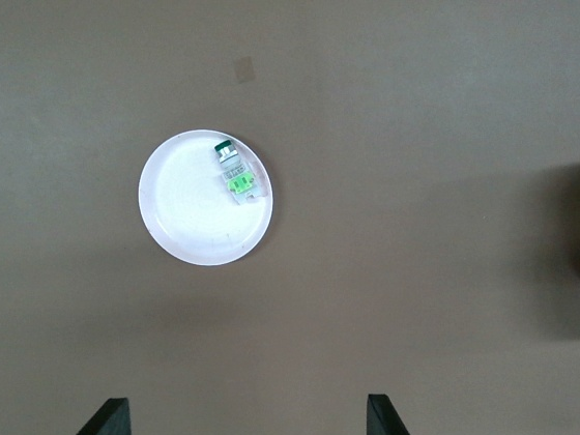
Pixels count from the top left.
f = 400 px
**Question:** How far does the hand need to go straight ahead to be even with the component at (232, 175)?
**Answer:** 37.3 centimeters

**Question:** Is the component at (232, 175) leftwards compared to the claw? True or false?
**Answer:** True

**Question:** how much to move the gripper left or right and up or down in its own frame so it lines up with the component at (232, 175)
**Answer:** Left by 4.8 centimeters and up by 13.1 centimeters

